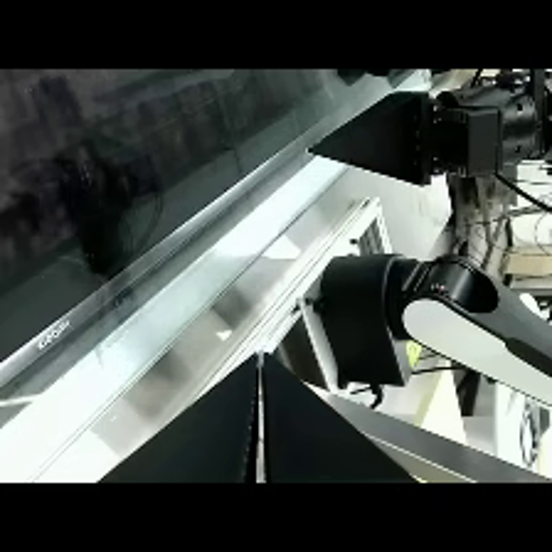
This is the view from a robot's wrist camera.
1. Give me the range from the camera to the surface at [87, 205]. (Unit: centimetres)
40.2 centimetres.
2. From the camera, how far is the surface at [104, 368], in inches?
16.2 inches.
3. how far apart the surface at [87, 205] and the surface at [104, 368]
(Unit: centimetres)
11.3 centimetres.
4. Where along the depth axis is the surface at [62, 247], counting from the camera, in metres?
0.385 metres.
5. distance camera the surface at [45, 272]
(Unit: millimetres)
374 millimetres.
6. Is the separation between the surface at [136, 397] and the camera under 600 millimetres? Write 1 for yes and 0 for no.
1
